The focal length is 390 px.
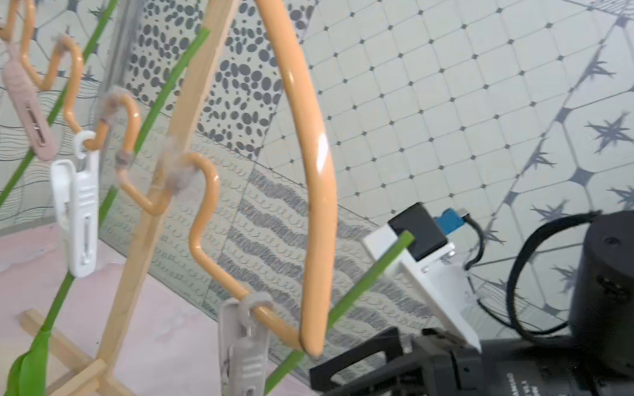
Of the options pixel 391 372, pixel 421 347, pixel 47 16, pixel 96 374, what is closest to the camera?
pixel 391 372

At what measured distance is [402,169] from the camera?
2.124 feet

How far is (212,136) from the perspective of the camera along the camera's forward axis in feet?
2.331

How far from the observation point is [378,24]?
623 mm

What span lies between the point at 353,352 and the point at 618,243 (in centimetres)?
17.7

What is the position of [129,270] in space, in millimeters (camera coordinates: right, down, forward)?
(-204, 74, 395)

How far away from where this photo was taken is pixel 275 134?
68.3cm

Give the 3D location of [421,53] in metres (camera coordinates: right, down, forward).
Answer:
(0.137, -0.190, 0.617)

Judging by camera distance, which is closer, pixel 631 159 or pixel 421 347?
pixel 421 347

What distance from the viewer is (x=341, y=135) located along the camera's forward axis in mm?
659

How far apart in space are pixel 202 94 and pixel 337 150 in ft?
1.100

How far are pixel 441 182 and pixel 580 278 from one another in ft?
1.310

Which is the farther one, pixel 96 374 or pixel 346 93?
pixel 346 93

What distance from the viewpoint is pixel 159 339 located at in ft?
1.853

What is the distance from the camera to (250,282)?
73.9 centimetres

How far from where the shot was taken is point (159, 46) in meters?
0.711

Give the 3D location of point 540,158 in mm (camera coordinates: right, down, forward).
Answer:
(281, -47, 612)

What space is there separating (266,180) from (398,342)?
1.387 ft

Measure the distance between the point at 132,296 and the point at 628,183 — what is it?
61.9 centimetres

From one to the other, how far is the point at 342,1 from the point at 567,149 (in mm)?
354

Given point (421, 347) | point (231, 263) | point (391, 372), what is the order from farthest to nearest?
point (231, 263) > point (421, 347) > point (391, 372)

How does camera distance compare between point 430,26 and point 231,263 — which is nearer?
point 430,26

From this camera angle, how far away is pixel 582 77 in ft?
1.930
